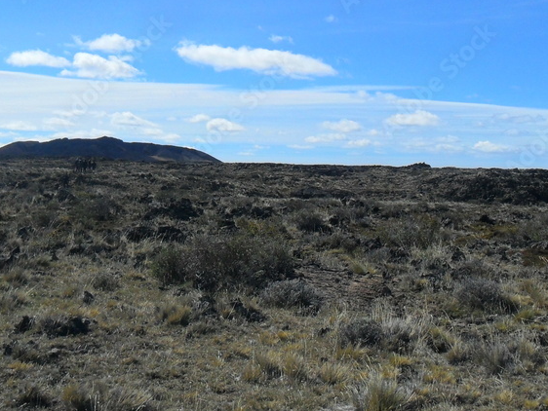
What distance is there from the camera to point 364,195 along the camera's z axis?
36.1 metres

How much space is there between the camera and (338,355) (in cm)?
817

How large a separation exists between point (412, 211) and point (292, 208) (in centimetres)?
534

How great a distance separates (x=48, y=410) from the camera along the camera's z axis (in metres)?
6.33

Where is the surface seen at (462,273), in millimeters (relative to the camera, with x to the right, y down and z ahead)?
(4166, 1495, 13154)

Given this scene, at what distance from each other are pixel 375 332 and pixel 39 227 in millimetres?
13817

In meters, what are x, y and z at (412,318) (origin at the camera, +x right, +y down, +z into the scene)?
(2.22, 1.80, 9.62)

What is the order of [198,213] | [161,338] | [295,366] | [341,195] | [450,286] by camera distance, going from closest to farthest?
[295,366] < [161,338] < [450,286] < [198,213] < [341,195]

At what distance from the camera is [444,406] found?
20.9 feet

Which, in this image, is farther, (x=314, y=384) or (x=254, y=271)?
(x=254, y=271)

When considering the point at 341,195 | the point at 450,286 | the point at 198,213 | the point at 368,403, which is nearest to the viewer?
the point at 368,403

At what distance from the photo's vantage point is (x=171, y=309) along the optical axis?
1010 centimetres

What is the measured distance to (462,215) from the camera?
82.5 feet

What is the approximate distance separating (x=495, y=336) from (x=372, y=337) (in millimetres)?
1761

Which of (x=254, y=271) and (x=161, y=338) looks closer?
(x=161, y=338)

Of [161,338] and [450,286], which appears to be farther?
[450,286]

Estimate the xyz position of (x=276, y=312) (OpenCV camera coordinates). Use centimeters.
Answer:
(6, 182, 1061)

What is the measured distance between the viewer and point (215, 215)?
23.7 meters

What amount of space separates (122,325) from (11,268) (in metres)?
4.66

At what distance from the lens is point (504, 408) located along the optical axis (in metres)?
6.31

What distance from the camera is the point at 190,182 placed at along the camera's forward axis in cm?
3809

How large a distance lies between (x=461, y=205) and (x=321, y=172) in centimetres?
2141

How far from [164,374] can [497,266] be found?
31.1 feet
